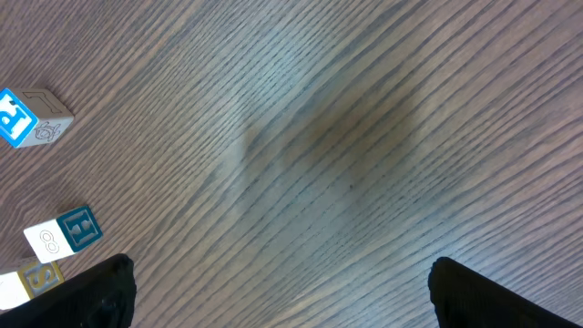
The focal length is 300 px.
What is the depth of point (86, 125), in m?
0.23
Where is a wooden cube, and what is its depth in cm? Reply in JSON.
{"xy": [29, 277], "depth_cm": 23.9}
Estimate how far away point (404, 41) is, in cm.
19.0
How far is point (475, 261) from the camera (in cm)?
21.5
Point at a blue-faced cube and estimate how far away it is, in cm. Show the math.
Position in the image: (35, 117)
Opposite edges: (36, 88), (36, 144)
Apparent size = 144 − 88 = 56 px
Actual size ≈ 4.1 cm
Distance from the camera = focal length × actual size / apparent size = 300 × 4.1 / 56 = 22.0 cm
